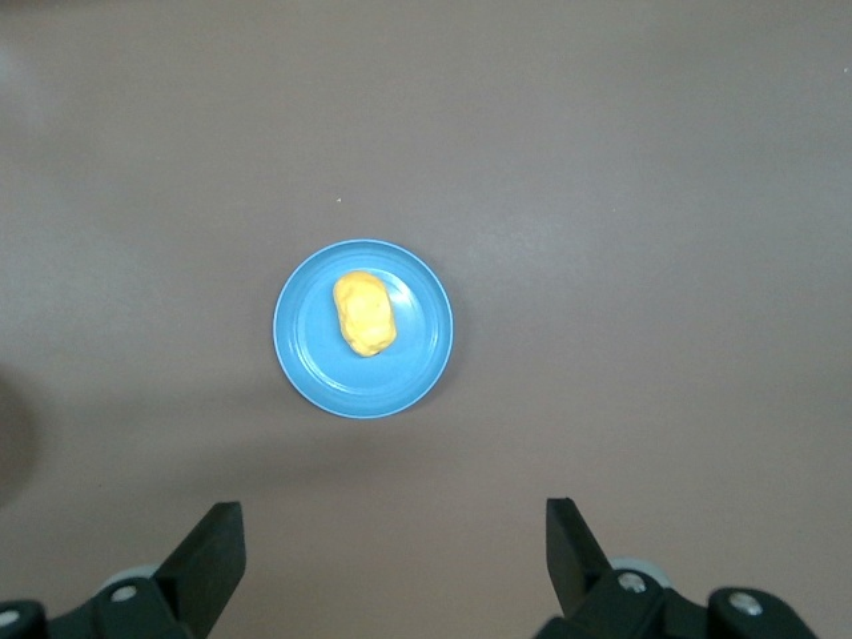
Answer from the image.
Is this statement false or true: the yellow potato is smaller than the plate located at 356,386 in real life?
1. false
2. true
Answer:
2. true
Would a sleeve tailored to the yellow potato be too loose on the plate located at 356,386?
1. no
2. yes
Answer:
1. no
